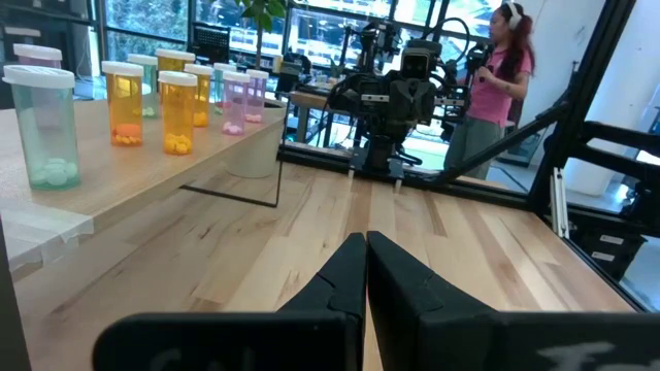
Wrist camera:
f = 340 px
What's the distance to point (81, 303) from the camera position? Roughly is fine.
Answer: 12 inches
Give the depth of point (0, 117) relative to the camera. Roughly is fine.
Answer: 11 inches
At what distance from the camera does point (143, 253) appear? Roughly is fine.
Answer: 15 inches
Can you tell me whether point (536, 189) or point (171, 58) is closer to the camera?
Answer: point (171, 58)
